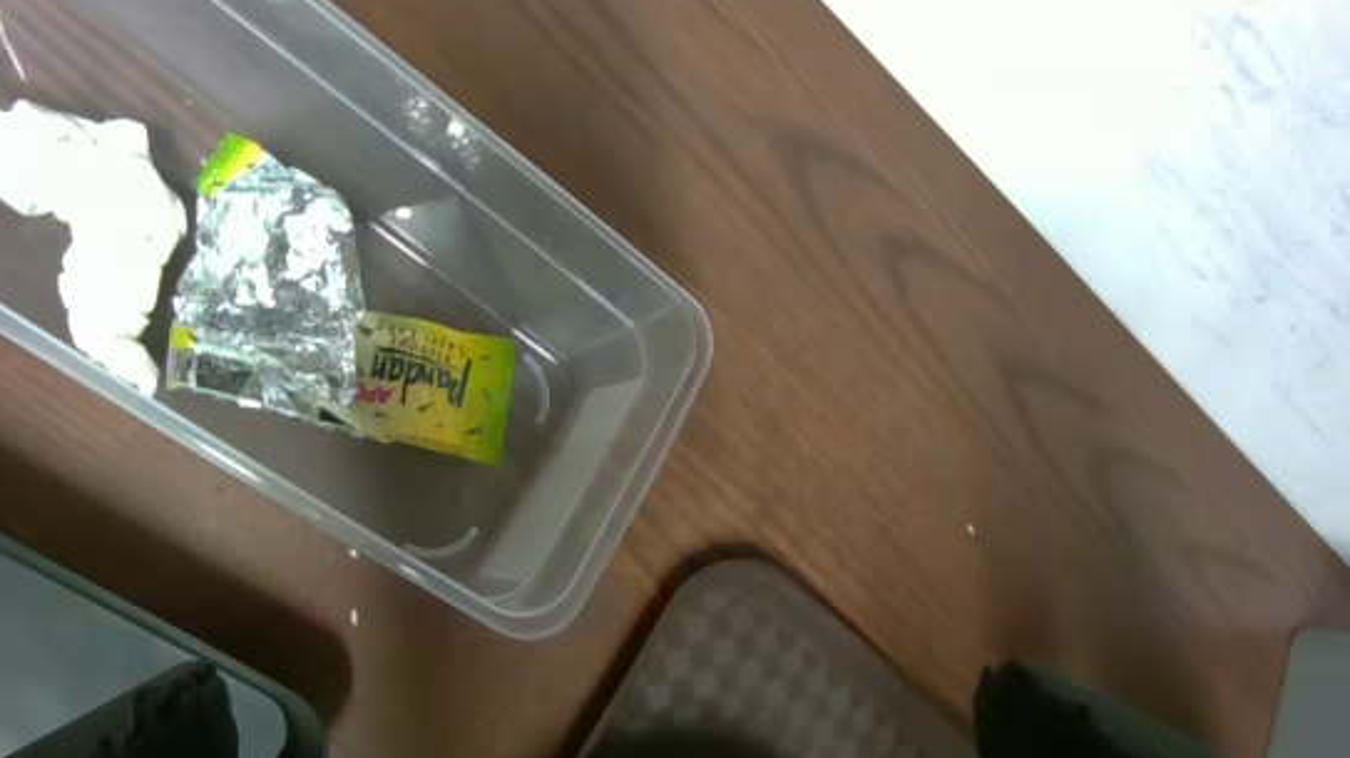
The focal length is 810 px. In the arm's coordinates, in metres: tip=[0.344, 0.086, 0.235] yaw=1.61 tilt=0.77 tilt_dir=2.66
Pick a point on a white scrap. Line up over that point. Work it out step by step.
White scrap: at (60, 165)
Where the gripper would land: (318, 612)
Gap right in the picture ≈ -0.098 m
Gap up in the picture ≈ 0.150 m
Picture right, in the arm's axes = (cos(yaw), sin(yaw)) = (cos(1.61), sin(1.61)) = (-0.039, 0.999)
Picture up, in the arm's axes = (-sin(yaw), cos(yaw)) = (-0.999, -0.039)
Move = gap right * picture right + gap up * picture up = -0.098 * (-0.039, 0.999) + 0.150 * (-0.999, -0.039) = (-0.146, -0.104) m
New position = tip + move = (0.344, 0.086) + (-0.146, -0.104) = (0.198, -0.018) m
Distance to move = sqrt((-0.146)^2 + (-0.104)^2) = 0.179 m
Lined up before the move (within 0.02 m)? 0.179 >= 0.02, so no
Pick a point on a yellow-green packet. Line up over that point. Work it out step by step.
Yellow-green packet: at (436, 369)
Where the gripper would land: (318, 612)
Gap right in the picture ≈ 0.038 m
Gap up in the picture ≈ 0.099 m
Picture right, in the arm's axes = (cos(yaw), sin(yaw)) = (cos(1.61), sin(1.61)) = (-0.039, 0.999)
Picture up, in the arm's axes = (-sin(yaw), cos(yaw)) = (-0.999, -0.039)
Move = gap right * picture right + gap up * picture up = 0.038 * (-0.039, 0.999) + 0.099 * (-0.999, -0.039) = (-0.100, 0.034) m
New position = tip + move = (0.344, 0.086) + (-0.100, 0.034) = (0.244, 0.120) m
Distance to move = sqrt((-0.100)^2 + 0.034^2) = 0.106 m
Lined up before the move (within 0.02 m)? 0.106 >= 0.02, so no
